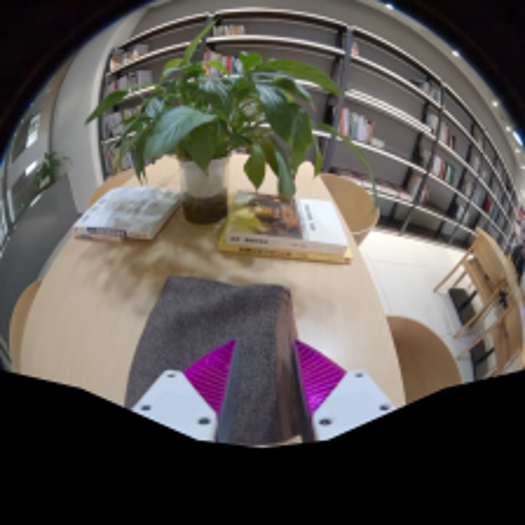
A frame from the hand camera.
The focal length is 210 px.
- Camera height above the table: 23.0 centimeters
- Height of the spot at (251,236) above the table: 3.5 centimeters
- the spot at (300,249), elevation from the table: 2.0 centimeters
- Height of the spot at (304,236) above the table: 3.8 centimeters
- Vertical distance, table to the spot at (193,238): 0.0 centimeters
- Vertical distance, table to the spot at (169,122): 21.5 centimeters
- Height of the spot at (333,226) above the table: 4.0 centimeters
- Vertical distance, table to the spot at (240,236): 3.4 centimeters
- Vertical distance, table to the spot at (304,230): 3.9 centimeters
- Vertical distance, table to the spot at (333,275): 0.0 centimeters
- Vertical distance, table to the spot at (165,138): 20.0 centimeters
